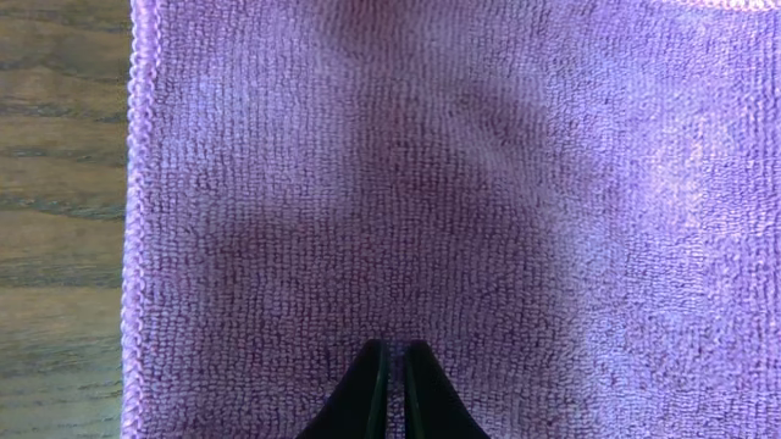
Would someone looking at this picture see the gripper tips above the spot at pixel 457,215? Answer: no
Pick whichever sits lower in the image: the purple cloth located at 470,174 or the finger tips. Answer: the finger tips
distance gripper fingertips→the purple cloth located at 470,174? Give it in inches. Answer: 2
